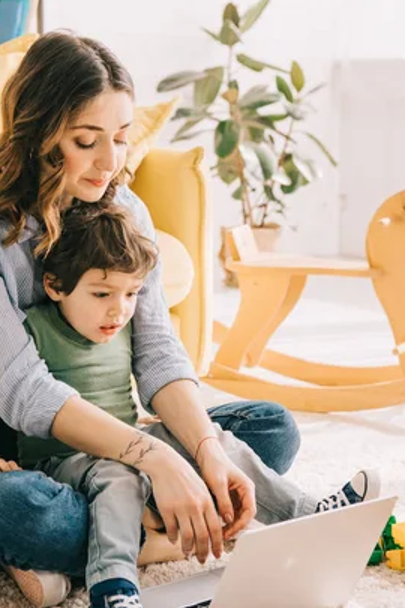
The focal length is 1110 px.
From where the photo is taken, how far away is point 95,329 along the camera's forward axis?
4.87 ft

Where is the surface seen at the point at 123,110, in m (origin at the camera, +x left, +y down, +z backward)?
(0.10, -0.25, -1.42)

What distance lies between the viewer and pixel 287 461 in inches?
67.7

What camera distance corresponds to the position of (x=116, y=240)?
1.45 m

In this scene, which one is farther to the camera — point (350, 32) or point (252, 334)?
point (350, 32)

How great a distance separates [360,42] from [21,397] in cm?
376

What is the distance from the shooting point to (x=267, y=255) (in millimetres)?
2741

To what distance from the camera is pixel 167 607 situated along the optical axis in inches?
55.0

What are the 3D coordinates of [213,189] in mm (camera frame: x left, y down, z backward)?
(-46, -467, -4534)

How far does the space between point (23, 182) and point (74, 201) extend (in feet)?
0.31

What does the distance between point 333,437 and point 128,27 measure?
2504mm

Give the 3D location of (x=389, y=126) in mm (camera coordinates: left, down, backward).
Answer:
(-809, -766, -4799)

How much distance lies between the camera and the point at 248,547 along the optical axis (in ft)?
3.85

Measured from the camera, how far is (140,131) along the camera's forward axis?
93.5 inches

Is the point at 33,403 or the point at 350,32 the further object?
the point at 350,32

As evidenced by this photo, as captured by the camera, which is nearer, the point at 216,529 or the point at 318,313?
the point at 216,529

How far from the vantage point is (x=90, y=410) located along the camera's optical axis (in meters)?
1.37

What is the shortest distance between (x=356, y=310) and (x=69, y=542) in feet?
8.09

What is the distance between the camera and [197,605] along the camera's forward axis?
1.42 meters

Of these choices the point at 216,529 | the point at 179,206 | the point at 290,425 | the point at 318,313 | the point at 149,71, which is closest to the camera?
the point at 216,529

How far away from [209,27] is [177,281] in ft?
8.53

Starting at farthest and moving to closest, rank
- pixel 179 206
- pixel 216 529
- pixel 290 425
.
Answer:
pixel 179 206, pixel 290 425, pixel 216 529

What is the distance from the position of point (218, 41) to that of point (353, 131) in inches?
36.8
